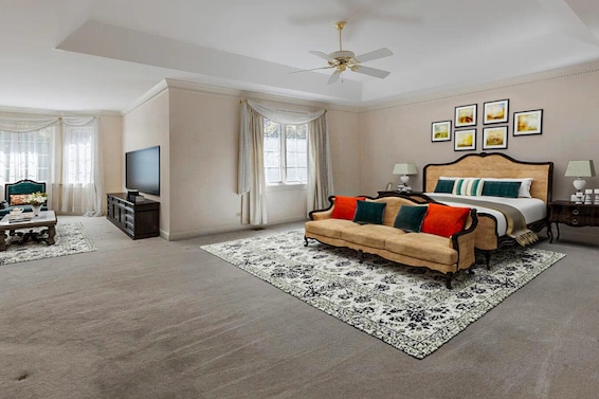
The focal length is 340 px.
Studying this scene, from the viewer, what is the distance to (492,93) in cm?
614

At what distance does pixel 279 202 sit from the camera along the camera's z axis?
7.10 meters

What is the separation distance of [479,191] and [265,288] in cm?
433

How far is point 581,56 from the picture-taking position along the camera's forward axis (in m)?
4.99

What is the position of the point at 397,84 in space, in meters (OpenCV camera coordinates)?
(1.99, -2.36, 6.92)

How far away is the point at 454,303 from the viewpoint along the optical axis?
121 inches

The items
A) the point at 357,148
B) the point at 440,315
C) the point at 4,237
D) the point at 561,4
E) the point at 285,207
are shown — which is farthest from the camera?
the point at 357,148

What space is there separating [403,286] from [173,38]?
432 centimetres

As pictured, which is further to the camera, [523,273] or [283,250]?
[283,250]

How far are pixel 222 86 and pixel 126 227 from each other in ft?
10.2

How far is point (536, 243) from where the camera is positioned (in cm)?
536

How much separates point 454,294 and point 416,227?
3.63 feet

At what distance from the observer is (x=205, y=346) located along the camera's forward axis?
92.8 inches

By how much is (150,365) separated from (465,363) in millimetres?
1971

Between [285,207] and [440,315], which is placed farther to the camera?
[285,207]

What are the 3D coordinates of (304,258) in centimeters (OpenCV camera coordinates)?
(5, 77, 444)

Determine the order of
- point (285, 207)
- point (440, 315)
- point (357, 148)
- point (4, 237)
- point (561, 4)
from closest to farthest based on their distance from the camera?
point (440, 315) < point (561, 4) < point (4, 237) < point (285, 207) < point (357, 148)

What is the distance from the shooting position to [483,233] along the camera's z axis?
13.4 feet

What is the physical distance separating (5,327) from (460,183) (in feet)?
21.1

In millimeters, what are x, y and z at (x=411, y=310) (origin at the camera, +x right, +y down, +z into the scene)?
(930, 928, 2911)

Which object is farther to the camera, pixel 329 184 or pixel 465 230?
pixel 329 184

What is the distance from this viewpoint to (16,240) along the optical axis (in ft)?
17.0

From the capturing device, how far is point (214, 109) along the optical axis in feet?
19.5
